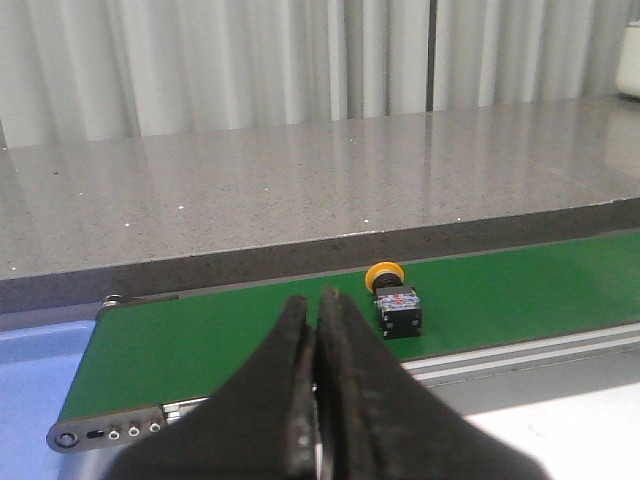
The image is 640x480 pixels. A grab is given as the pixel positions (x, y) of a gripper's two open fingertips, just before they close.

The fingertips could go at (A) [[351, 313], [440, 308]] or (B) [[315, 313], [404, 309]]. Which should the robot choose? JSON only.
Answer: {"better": "A", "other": "finger_hits_object"}

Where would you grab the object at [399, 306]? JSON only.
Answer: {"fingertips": [[366, 319], [429, 316]]}

